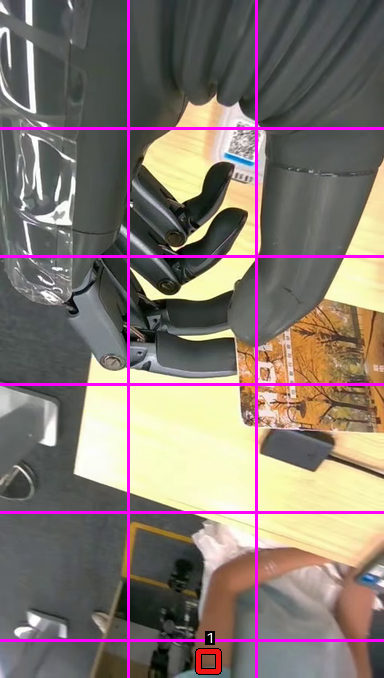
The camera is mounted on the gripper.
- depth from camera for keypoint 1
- 648 mm
